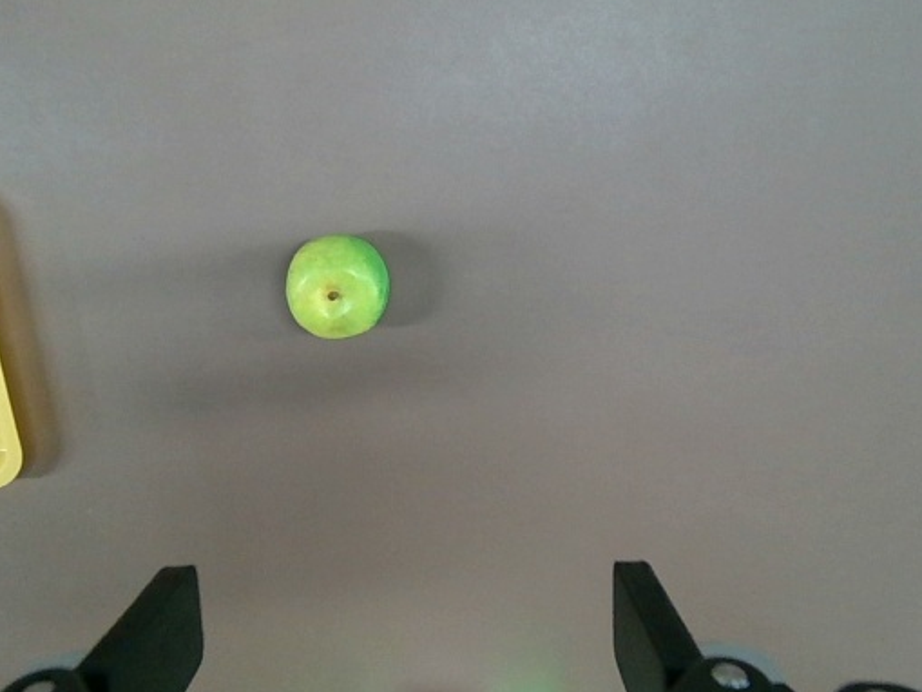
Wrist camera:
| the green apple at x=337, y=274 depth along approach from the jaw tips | 37.5 centimetres. |
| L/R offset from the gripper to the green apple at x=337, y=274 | Left 7.3 centimetres. |
